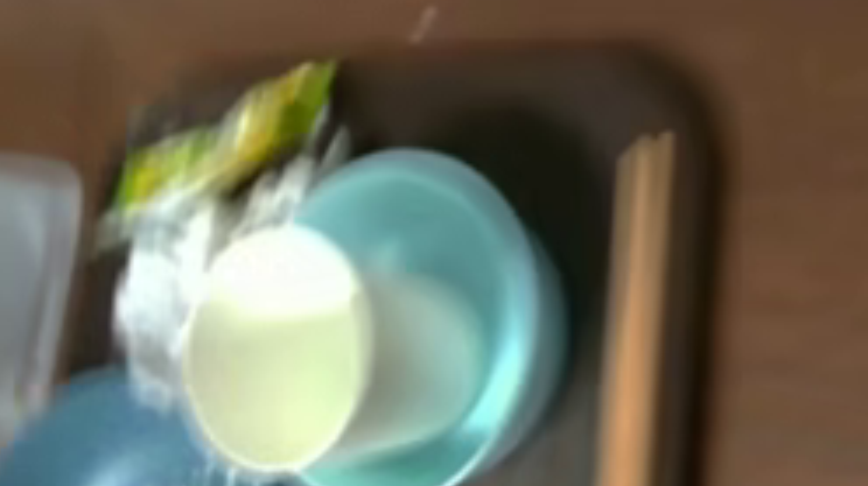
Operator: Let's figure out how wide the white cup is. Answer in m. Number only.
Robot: 0.093
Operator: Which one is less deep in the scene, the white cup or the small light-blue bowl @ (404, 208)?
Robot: white cup
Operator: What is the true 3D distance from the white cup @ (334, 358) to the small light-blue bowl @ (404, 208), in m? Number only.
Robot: 0.070
